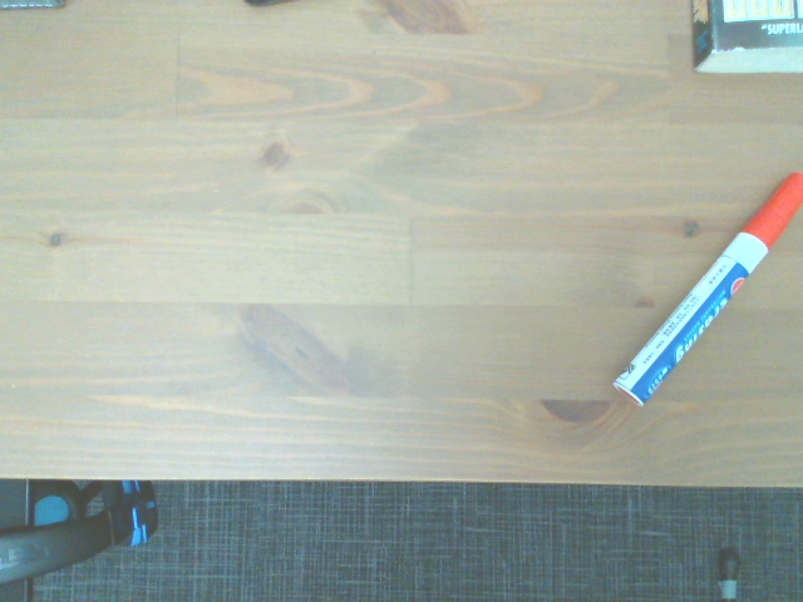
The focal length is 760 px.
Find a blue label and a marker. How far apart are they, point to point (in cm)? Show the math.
Blue label: at (718, 300), depth ≈ 35.4 cm
Marker: at (690, 320), depth ≈ 35.2 cm
Gap across the image ≈ 1.6 cm
Depth gap = 35.4 − 35.2 = 0.2 cm
Total distance = √(gap across the image² + depth gap²) = √(1.6² + 0.2²) = 1.6 cm
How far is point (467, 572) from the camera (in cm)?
102.3
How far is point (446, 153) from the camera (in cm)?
37.6
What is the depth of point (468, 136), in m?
0.376
